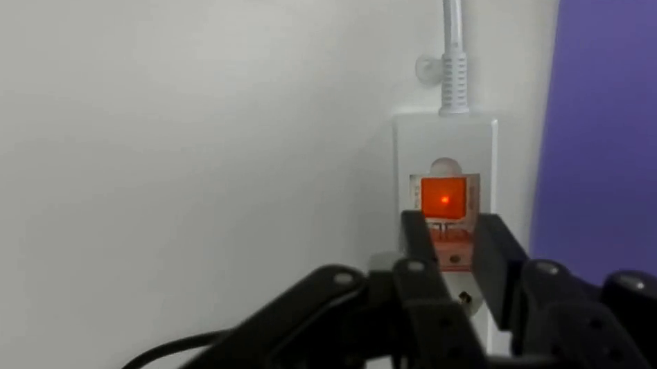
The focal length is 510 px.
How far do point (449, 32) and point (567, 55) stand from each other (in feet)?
0.21

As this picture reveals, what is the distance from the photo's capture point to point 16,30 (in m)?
0.29

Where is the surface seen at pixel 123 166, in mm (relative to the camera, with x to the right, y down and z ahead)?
(-117, -10, 300)

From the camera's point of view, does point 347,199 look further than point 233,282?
No

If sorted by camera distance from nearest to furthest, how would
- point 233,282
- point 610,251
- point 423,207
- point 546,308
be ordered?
point 546,308, point 423,207, point 610,251, point 233,282

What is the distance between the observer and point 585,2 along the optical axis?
24.2 centimetres

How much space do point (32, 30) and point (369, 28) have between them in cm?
18.5

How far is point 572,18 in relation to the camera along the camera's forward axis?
9.62 inches

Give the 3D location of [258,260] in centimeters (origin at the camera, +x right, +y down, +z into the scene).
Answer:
(-4.0, 4.5, 29.9)

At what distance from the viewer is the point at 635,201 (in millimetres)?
258

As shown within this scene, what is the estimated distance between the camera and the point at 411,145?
23.3cm

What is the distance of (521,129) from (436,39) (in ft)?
0.21

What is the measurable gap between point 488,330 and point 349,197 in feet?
0.35

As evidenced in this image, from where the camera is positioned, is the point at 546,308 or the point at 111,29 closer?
the point at 546,308

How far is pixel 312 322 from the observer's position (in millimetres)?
104

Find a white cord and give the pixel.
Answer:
(450, 0)

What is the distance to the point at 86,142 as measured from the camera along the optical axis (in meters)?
0.30

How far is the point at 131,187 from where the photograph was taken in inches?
11.90
